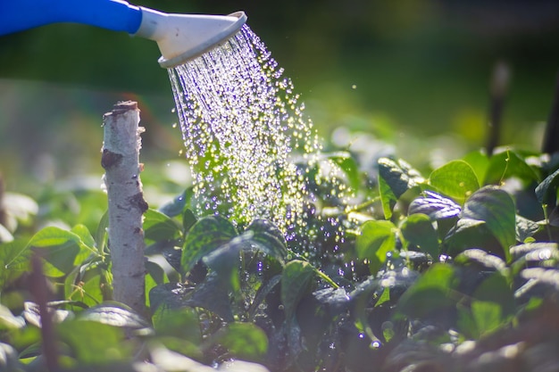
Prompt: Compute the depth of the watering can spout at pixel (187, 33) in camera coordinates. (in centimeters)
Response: 138.9

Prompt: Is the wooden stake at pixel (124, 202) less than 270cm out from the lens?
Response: Yes.

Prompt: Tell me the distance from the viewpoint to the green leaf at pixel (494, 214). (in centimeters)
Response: 126.6

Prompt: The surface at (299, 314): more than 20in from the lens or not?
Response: Yes.

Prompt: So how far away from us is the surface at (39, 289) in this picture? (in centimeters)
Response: 114.7

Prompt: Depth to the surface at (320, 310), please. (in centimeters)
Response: 128.1

